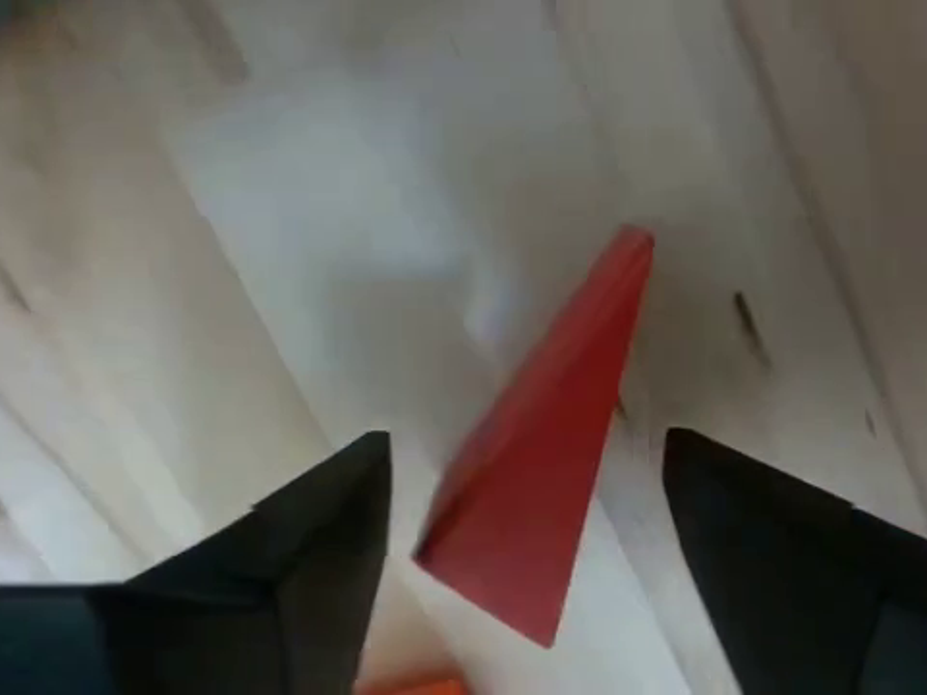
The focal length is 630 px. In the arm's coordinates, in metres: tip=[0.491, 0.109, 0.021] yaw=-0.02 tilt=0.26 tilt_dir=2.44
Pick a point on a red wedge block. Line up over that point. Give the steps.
Red wedge block: at (545, 454)
Spot straight below the gripper: (527, 462)
Offset right in the picture ≈ 0.005 m
Offset up in the picture ≈ 0.009 m
Picture right, in the arm's axes = (cos(yaw), sin(yaw)) = (cos(-0.02), sin(-0.02)) = (1.000, -0.020)
Picture up, in the arm's axes = (-sin(yaw), cos(yaw)) = (0.020, 1.000)
Move = offset right × picture right + offset up × picture up = 0.005 × (1.000, -0.020) + 0.009 × (0.020, 1.000) = (0.005, 0.009) m
Target = tip + move = (0.491, 0.109) + (0.005, 0.009) = (0.496, 0.118) m
Length of the move = √(0.005² + 0.009²) = 0.010 m
Already lined up (within 0.02 m)? 0.010 < 0.02, so yes
